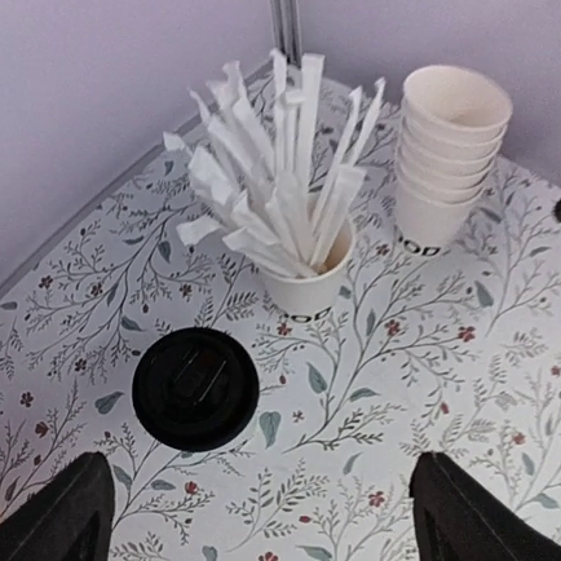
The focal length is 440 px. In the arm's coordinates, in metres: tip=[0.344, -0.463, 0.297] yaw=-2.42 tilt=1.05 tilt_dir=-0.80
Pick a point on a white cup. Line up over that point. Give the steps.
White cup: at (306, 300)
Where the gripper would land: (295, 511)
Error right in the picture ≈ 0.016 m
Error up in the picture ≈ 0.164 m
Picture right, in the arm's axes = (cos(yaw), sin(yaw)) = (cos(-2.42), sin(-2.42)) = (-0.751, -0.661)
Picture up, in the arm's axes = (-sin(yaw), cos(yaw)) = (0.661, -0.751)
Move = error right × picture right + error up × picture up = 0.016 × (-0.751, -0.661) + 0.164 × (0.661, -0.751) = (0.096, -0.134) m
Goal = tip + move = (0.344, -0.463) + (0.096, -0.134) = (0.440, -0.597) m
Length of the move = √(0.096² + (-0.134)²) = 0.165 m
Lined up already (within 0.02 m)? 0.165 ≥ 0.02, so no
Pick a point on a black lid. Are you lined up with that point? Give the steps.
Black lid: at (194, 379)
Where the gripper would land: (295, 511)
Error right in the picture ≈ -0.061 m
Error up in the picture ≈ 0.082 m
Picture right, in the arm's axes = (cos(yaw), sin(yaw)) = (cos(-2.42), sin(-2.42)) = (-0.751, -0.661)
Picture up, in the arm's axes = (-sin(yaw), cos(yaw)) = (0.661, -0.751)
Move = error right × picture right + error up × picture up = -0.061 × (-0.751, -0.661) + 0.082 × (0.661, -0.751) = (0.100, -0.021) m
Goal = tip + move = (0.344, -0.463) + (0.100, -0.021) = (0.444, -0.484) m
Length of the move = √(0.100² + (-0.021)²) = 0.102 m
Lined up (within 0.02 m)? 0.102 ≥ 0.02, so no
